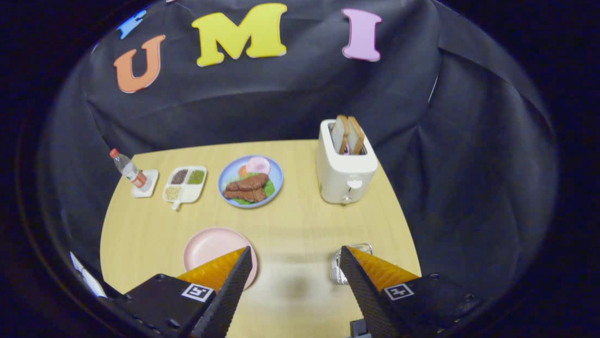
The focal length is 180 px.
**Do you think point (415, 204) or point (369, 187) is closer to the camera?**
point (369, 187)

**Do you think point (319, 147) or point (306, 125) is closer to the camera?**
point (319, 147)

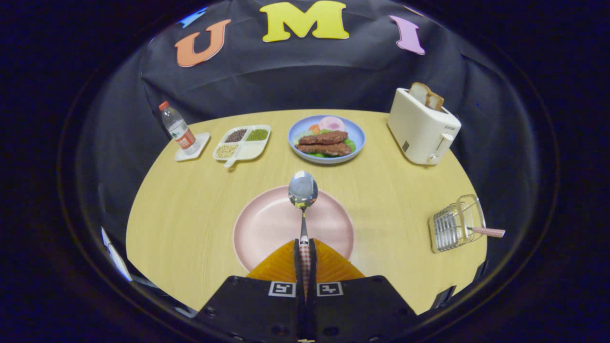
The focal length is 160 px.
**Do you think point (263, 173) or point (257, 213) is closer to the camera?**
point (257, 213)

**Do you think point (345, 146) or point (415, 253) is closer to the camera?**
point (415, 253)

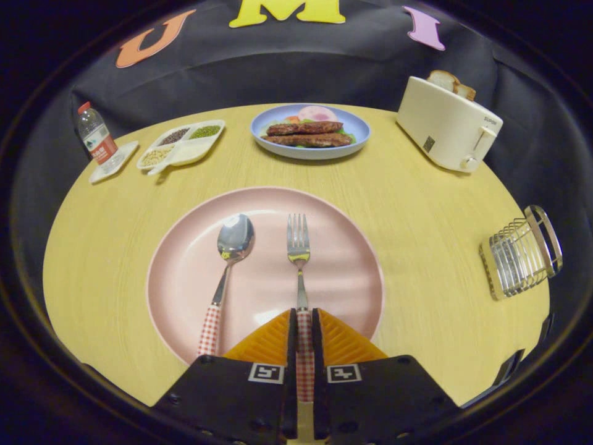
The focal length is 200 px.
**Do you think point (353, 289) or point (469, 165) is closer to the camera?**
point (353, 289)

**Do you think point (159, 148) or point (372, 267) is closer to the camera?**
point (372, 267)

